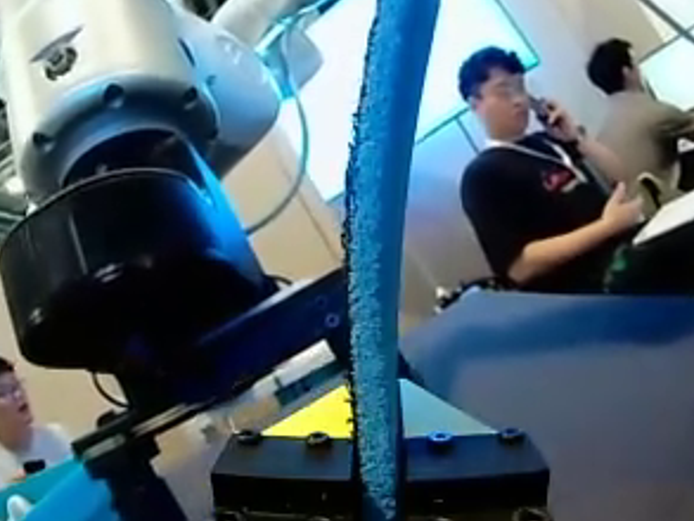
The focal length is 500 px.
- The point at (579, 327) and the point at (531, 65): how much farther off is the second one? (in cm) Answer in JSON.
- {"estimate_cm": 105.1}
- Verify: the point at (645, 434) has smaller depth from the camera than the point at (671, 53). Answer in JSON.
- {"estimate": true}
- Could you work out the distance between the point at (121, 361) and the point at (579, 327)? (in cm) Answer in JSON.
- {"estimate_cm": 49.4}
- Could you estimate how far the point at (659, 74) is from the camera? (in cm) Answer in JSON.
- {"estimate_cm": 203.0}
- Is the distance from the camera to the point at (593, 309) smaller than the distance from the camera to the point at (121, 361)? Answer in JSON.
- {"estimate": false}
